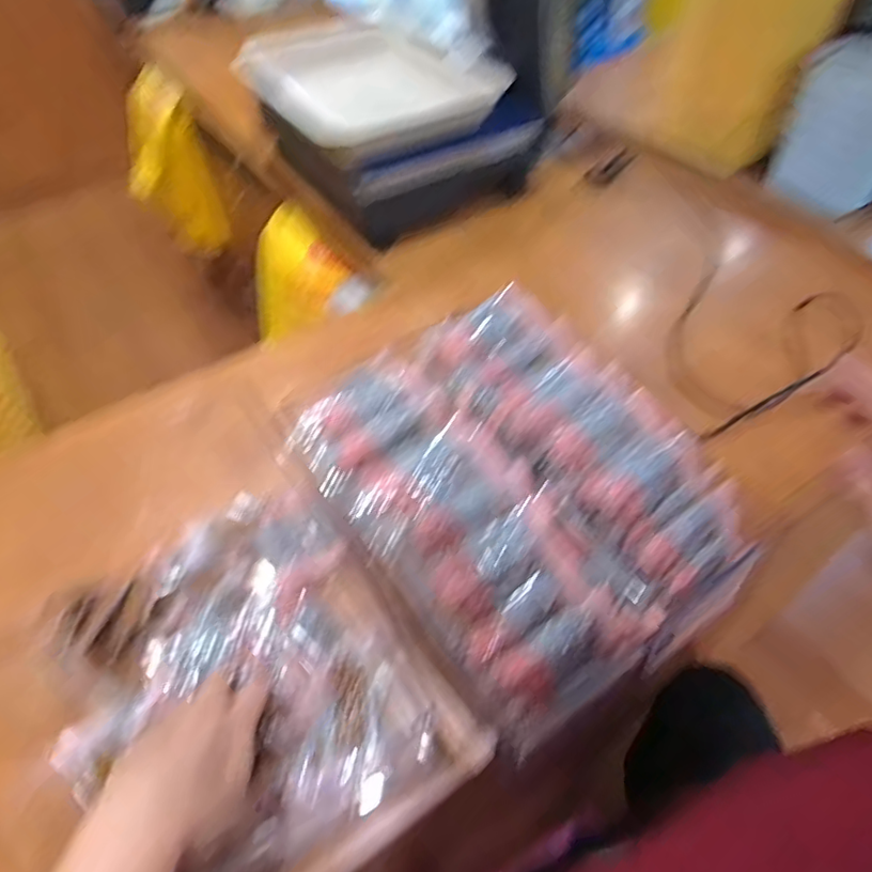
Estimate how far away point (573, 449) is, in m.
0.385
